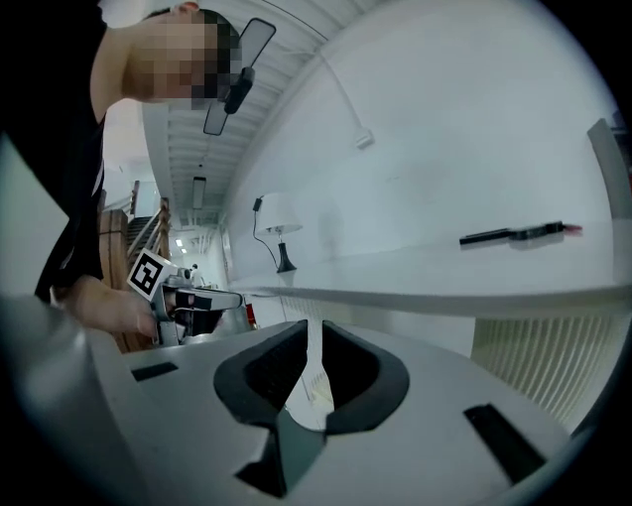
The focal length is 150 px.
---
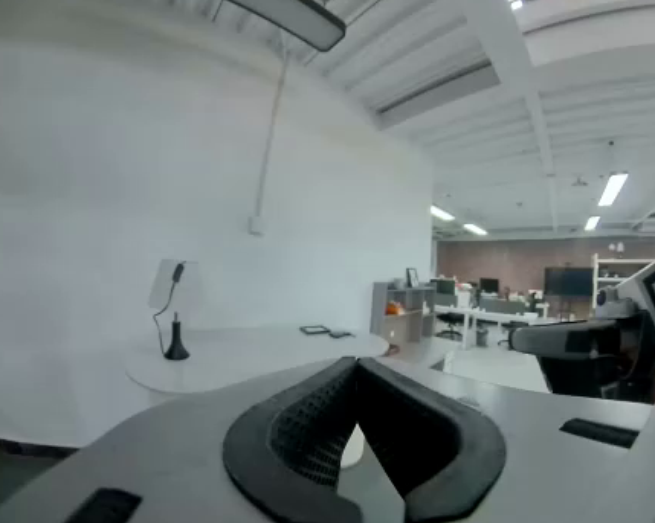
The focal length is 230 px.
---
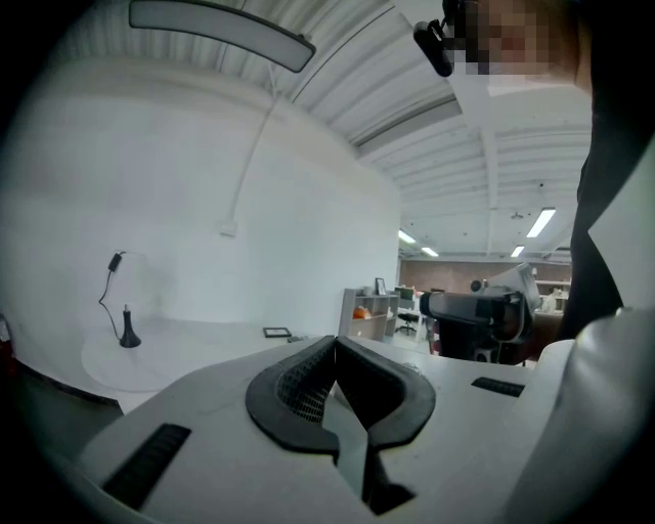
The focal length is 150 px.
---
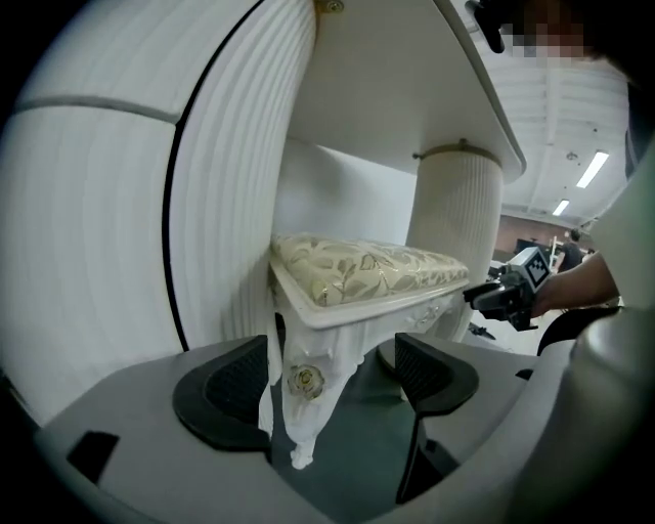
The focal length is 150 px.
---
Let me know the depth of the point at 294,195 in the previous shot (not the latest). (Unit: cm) 109 centimeters
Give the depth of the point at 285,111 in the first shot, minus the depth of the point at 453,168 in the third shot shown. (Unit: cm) -48 centimeters
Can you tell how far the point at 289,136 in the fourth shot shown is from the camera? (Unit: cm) 43 centimeters
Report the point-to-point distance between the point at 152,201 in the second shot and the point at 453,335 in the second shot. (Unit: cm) 501 centimeters
